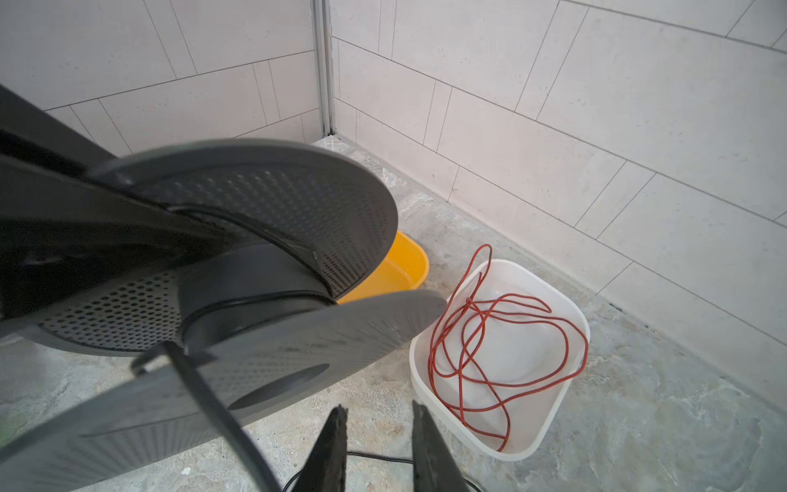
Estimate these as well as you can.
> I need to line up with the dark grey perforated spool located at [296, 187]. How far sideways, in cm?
3.4 cm left
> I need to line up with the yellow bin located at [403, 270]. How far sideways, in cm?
4.6 cm right
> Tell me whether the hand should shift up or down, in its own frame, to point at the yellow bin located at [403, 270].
down
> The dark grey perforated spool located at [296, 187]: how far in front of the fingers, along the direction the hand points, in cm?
5.8 cm
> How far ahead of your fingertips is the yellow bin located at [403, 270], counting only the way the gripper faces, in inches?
14.1 in
